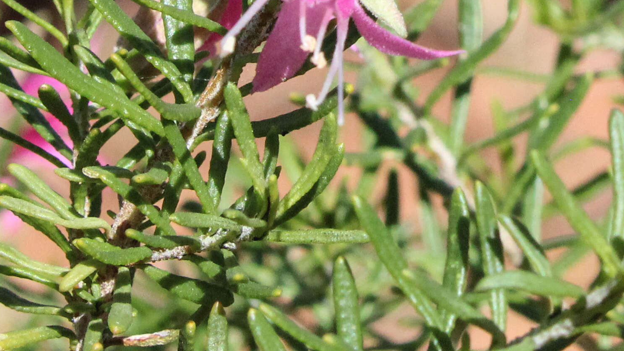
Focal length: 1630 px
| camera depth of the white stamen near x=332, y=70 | 134 millimetres |
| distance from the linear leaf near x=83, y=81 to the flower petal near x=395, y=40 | 25 millimetres |
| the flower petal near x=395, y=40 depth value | 131 millimetres |
